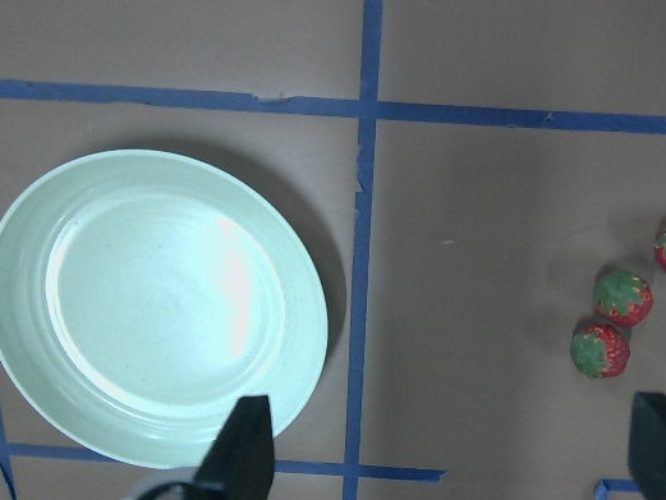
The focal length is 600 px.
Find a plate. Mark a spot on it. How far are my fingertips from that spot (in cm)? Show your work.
Where the fingertips would meet: at (449, 410), depth ≈ 15.9 cm
Plate: at (156, 296), depth ≈ 35.8 cm
Forward = object depth − fingertip depth = 35.8 − 15.9 = 19.9 cm
Right of the fingertips ≈ -16.1 cm
Down from the fingertips ≈ -2.0 cm
Distance = √(forward² + right² + down²) = √(19.9² + (-16.1)² + (-2.0)²) = 25.7 cm
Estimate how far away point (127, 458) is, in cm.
37.0
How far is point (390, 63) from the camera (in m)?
0.32
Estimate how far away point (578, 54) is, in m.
0.32
